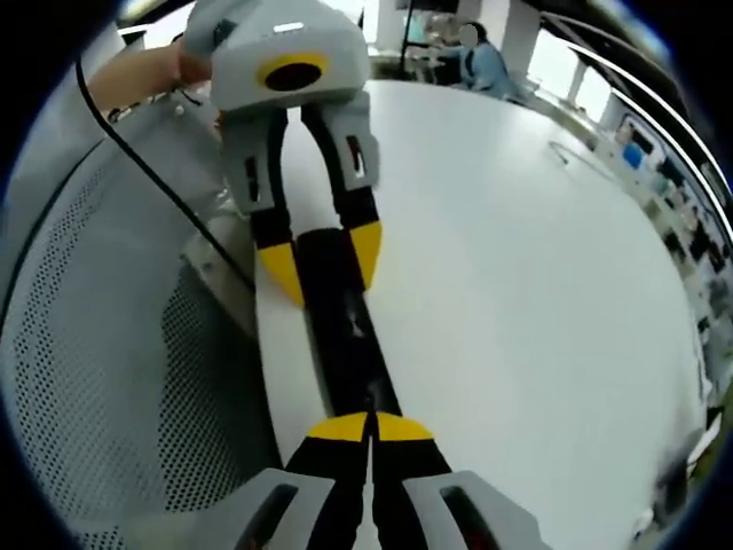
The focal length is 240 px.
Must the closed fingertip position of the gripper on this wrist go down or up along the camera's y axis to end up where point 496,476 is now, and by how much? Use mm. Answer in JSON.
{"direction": "down", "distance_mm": 67}

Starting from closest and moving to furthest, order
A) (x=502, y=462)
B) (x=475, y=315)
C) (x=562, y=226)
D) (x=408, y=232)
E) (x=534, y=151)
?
(x=502, y=462) → (x=475, y=315) → (x=408, y=232) → (x=562, y=226) → (x=534, y=151)

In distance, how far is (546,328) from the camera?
0.542 feet

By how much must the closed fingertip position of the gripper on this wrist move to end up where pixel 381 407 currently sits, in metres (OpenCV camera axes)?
(-0.003, 0.007, -0.003)

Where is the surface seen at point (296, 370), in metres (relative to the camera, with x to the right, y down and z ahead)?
(-0.045, 0.047, 0.144)

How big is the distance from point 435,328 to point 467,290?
0.044m

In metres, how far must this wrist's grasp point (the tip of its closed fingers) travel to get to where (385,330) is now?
0.046

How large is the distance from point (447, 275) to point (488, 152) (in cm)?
27.0

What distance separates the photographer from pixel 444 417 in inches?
5.29

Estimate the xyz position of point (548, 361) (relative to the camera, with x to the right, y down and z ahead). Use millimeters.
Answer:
(146, 53, 152)

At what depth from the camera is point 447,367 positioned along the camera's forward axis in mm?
150

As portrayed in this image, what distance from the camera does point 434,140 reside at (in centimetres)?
29.8

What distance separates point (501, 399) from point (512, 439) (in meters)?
0.033

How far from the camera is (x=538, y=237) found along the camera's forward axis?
0.215m

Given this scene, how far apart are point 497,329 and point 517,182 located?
237mm

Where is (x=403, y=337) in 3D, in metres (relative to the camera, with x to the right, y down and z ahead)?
(0.024, 0.028, 0.159)

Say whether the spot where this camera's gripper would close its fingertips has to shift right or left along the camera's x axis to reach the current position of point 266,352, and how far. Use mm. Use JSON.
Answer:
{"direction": "left", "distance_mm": 78}

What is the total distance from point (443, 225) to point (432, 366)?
0.424 ft

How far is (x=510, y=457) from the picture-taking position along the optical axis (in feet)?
0.389

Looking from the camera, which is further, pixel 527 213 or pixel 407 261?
pixel 527 213

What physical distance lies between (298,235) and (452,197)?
16.2 centimetres

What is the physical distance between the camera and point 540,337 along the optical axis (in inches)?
6.36

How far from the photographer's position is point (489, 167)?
27.4cm

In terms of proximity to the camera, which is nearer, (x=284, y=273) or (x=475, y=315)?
(x=284, y=273)

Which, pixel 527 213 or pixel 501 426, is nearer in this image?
pixel 501 426

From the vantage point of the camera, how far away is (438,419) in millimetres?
134

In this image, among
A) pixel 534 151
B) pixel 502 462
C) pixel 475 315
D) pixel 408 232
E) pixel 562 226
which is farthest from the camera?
pixel 534 151
